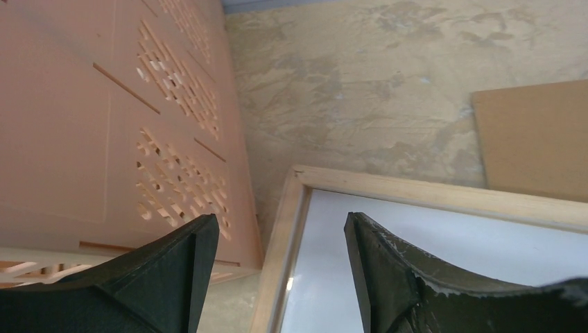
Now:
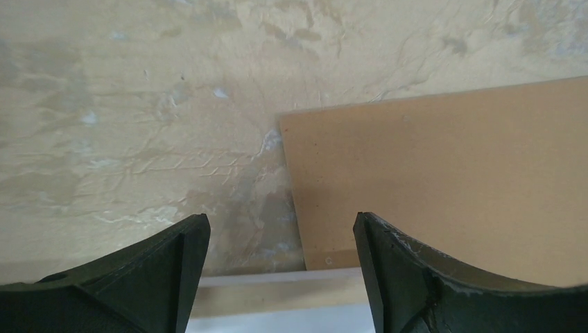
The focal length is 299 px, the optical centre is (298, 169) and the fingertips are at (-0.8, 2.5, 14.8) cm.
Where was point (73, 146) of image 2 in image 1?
[328, 111]
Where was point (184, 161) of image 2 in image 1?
[395, 123]
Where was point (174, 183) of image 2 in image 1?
[387, 136]
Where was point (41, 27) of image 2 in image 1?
[319, 50]
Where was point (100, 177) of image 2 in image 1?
[341, 130]
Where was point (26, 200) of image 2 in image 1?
[301, 139]
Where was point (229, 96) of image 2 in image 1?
[431, 82]
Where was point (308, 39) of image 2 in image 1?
[501, 38]
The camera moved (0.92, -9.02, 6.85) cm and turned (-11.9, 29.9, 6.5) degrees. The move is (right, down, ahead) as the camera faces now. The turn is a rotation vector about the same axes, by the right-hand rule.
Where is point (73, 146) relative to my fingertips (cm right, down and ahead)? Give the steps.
Match in image 1: (328, 111)
Lens distortion: small
Corrected for the turn = (328, 111) rotated by (11.9, -29.9, -6.5) degrees = (147, 38)
Shift in y = 38 − 146 = -108 px
Pixels from centre = 38 − 169 = -131 px
Depth = (focal length × move down − pixels from centre × move ahead) / shift = (299 × (-9.02) − (-131) × 6.85) / (-108) = (-2696.98 − (-897.35)) / (-108) = -1799.63 / (-108) = 16.7 cm
Right of the camera = (x − centre x) × depth / focal length = (73 − 298) × 16.7 / 299 = -12.6 cm
Down from the camera = (y − centre y) × depth / focal length = (146 − 169) × 16.7 / 299 = -1.3 cm
Offset = (right, down, depth) − fingertips = (-12.6, -1.3, 16.7) − (-0.8, 2.5, 14.8) = (-11.8, -3.8, 1.9) cm
If I closed now, would that point be between the fingertips? no
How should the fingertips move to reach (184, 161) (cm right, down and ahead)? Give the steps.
Match in image 1: (395, 123)
Lens distortion: small
Corrected for the turn = (395, 123) rotated by (11.9, -29.9, -6.5) degrees = (226, 55)
Shift in y = 55 − 161 = -106 px
Pixels from centre = 55 − 169 = -114 px
Depth = (focal length × move down − pixels from centre × move ahead) / shift = (299 × (-9.02) − (-114) × 6.85) / (-106) = (-2696.98 − (-780.9)) / (-106) = -1916.08 / (-106) = 18.1 cm
Right of the camera = (x − centre x) × depth / focal length = (184 − 298) × 18.1 / 299 = -6.9 cm
Down from the camera = (y − centre y) × depth / focal length = (161 − 169) × 18.1 / 299 = -0.5 cm
Offset = (right, down, depth) − fingertips = (-6.9, -0.5, 18.1) − (-0.8, 2.5, 14.8) = (-6.1, -3.0, 3.3) cm
If I closed now, would that point be between the fingertips? no
